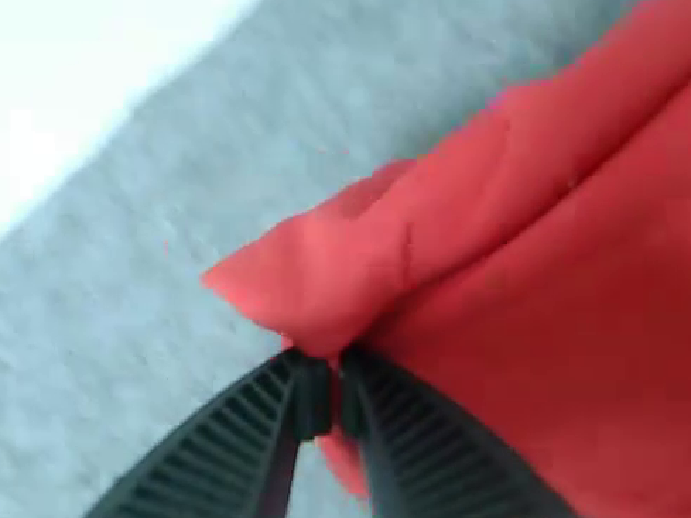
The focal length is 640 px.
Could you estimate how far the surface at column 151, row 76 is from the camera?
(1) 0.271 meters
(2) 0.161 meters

(1)

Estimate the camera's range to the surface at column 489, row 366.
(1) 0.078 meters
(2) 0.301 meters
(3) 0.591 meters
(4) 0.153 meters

(4)

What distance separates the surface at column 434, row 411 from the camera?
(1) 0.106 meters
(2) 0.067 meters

(1)

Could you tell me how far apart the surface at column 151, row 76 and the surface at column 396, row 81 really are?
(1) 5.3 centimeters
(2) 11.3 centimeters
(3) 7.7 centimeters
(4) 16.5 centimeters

(2)

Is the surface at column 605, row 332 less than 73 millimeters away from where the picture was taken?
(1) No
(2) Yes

(1)

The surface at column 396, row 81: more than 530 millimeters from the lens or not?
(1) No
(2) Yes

(1)

